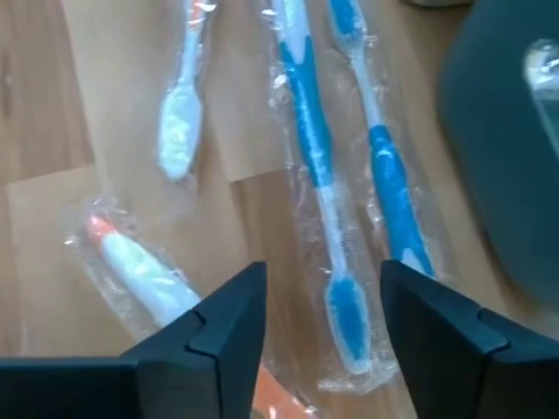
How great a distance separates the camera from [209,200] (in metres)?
0.138

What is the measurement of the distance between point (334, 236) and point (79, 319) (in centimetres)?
9.0

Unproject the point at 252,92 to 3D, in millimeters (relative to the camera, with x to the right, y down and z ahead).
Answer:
(-11, -46, 150)

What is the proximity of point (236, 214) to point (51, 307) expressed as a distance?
2.63 inches

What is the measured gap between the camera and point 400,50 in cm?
16.3

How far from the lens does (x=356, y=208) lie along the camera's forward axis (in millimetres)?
143

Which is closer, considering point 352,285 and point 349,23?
point 352,285

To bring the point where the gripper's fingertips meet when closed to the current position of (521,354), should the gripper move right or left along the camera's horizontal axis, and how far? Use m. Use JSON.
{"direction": "right", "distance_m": 0.022}

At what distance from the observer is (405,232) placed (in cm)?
13.7

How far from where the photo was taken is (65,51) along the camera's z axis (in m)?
0.145

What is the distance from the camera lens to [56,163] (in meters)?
0.135

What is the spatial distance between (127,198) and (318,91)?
84 mm

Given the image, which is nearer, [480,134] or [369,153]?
[480,134]

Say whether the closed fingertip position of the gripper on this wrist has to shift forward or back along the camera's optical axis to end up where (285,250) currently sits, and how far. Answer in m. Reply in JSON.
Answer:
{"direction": "forward", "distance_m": 0.028}

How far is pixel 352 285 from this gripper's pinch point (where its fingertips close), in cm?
3.0

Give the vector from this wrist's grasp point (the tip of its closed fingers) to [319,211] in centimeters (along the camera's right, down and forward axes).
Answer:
(0.0, -1.8, 3.3)

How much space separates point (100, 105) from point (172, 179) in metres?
0.040

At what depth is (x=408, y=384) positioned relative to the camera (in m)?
0.086

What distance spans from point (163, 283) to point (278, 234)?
4.3 centimetres

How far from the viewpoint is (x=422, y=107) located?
0.157 m

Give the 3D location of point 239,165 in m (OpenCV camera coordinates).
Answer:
(-0.015, -0.016, 0.142)

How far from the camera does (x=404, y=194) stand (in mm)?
143

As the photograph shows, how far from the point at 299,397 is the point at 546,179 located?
0.333 feet

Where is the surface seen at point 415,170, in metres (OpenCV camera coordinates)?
(0.054, -0.016, 0.150)

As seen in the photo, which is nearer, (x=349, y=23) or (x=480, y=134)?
(x=480, y=134)
